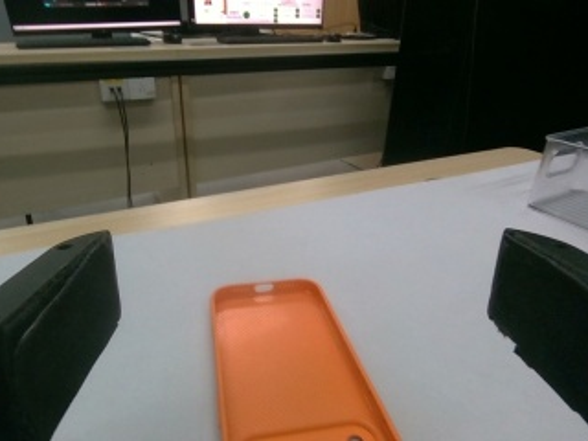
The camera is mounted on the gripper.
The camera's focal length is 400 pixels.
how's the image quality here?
it's a bit soft and grainy, with fairly dim indoor lighting.
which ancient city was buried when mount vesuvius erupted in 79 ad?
pompeii was buried, along with nearby herculaneum.
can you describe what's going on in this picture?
a robot gripper's two dark fingers are reaching over a pale tabletop with an orange phone case between them. a clear plastic bin sits off to the right. behind the table there's another desk with a couple of screens on it, against a beige backdrop.
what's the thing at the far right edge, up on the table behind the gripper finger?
a clear plastic bin
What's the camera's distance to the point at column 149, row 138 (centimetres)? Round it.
Around 138 centimeters
